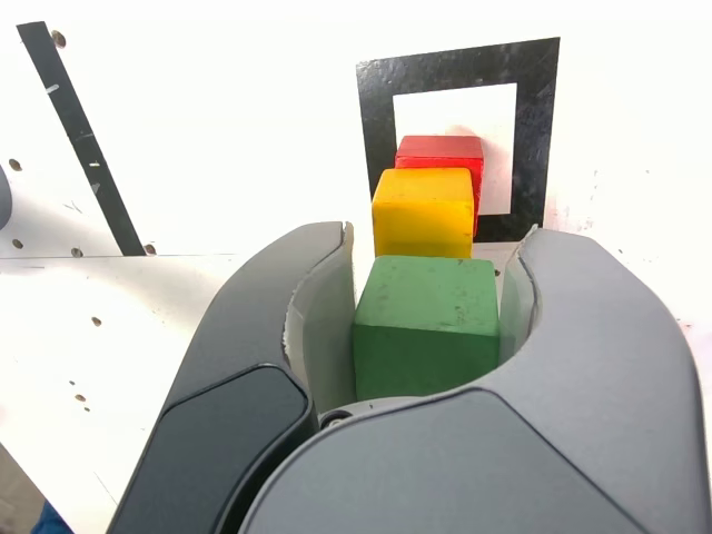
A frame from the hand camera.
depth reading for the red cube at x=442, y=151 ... 20.6 cm.
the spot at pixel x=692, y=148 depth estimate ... 21.2 cm.
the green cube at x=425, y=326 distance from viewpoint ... 11.4 cm.
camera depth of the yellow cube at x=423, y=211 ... 17.3 cm.
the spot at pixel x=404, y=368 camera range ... 12.0 cm.
